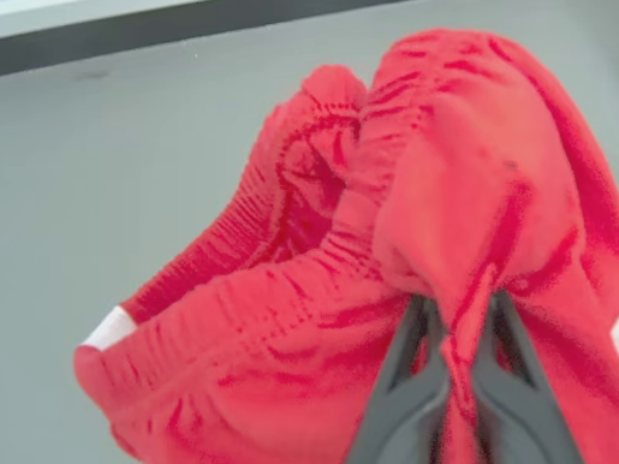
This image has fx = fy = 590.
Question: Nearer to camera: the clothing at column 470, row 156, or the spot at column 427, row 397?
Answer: the spot at column 427, row 397

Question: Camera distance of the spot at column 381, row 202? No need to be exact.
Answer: ~11cm

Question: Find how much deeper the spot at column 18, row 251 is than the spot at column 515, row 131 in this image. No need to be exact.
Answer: ~43cm

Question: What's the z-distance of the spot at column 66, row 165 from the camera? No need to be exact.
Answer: ~57cm

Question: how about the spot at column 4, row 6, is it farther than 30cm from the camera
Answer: yes

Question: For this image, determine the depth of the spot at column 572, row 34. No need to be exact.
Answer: ~58cm

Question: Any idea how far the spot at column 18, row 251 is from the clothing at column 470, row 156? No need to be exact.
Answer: ~50cm

